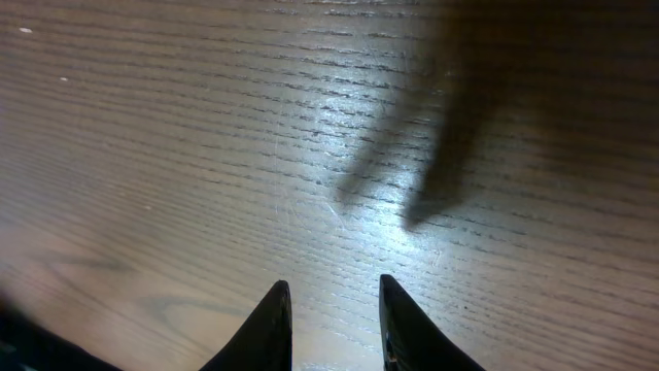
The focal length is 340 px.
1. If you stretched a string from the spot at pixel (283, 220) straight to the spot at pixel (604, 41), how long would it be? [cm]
9.8cm
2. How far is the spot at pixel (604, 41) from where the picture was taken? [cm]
6.2cm
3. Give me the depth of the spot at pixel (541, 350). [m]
0.112m
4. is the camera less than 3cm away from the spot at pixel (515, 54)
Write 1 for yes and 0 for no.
0
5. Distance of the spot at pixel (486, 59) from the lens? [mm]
70mm
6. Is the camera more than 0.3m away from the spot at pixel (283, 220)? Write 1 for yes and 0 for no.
0
